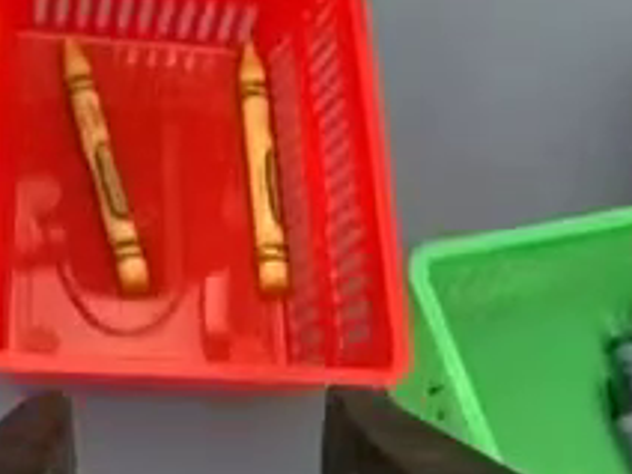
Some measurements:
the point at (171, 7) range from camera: 324 millimetres
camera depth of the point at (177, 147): 319 millimetres
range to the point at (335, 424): 102 millimetres
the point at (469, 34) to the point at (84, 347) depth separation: 113 millimetres
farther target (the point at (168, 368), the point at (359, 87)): the point at (359, 87)
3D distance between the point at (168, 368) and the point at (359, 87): 104 millimetres
